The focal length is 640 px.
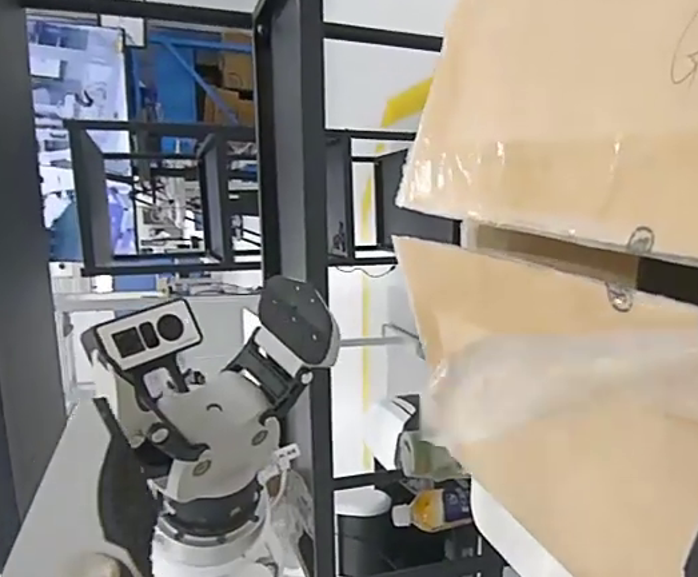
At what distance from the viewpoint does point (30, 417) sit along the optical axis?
753 mm

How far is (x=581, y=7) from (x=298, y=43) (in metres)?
0.57

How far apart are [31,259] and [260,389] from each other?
566mm

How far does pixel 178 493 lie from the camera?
361 mm

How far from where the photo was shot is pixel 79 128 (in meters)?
1.38

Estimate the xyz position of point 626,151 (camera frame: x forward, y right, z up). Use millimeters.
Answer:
(166, 74, 38)

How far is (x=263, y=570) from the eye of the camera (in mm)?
434

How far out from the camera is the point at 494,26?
247 millimetres

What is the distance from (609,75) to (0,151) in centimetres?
70.9

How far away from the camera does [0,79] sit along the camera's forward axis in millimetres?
760

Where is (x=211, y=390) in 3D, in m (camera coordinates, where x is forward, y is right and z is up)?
(0.375, -0.075, -0.057)

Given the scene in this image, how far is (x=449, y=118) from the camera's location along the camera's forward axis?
285 mm

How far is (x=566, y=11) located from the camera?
19.9 cm

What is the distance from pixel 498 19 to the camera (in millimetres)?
245

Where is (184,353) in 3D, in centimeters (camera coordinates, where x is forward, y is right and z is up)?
(43.9, -10.4, -4.2)

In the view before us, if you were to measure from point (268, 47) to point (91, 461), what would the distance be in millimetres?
916
